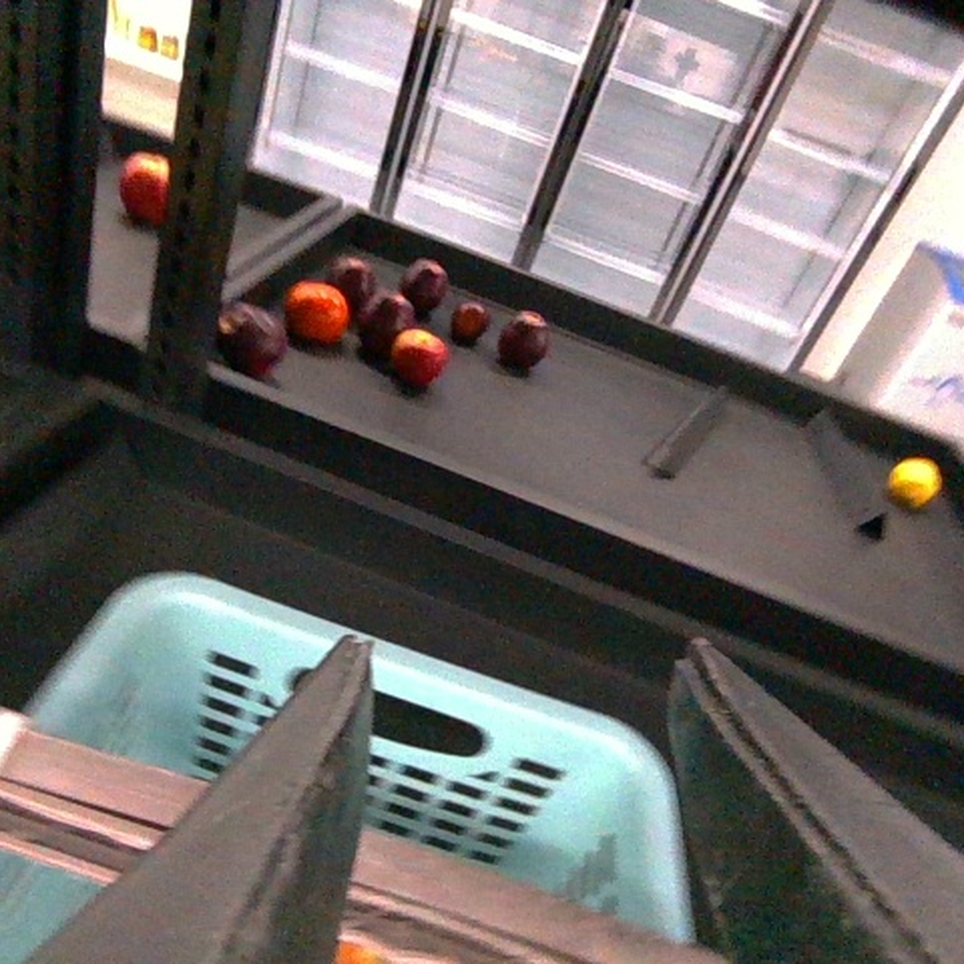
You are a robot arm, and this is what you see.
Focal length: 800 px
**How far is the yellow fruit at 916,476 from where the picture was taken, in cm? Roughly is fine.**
131

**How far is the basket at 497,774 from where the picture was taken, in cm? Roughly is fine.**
44

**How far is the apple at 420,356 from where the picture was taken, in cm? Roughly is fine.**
111

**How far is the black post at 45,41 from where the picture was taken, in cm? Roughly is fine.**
62

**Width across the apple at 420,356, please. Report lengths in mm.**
78

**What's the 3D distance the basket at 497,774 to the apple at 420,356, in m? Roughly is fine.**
0.75

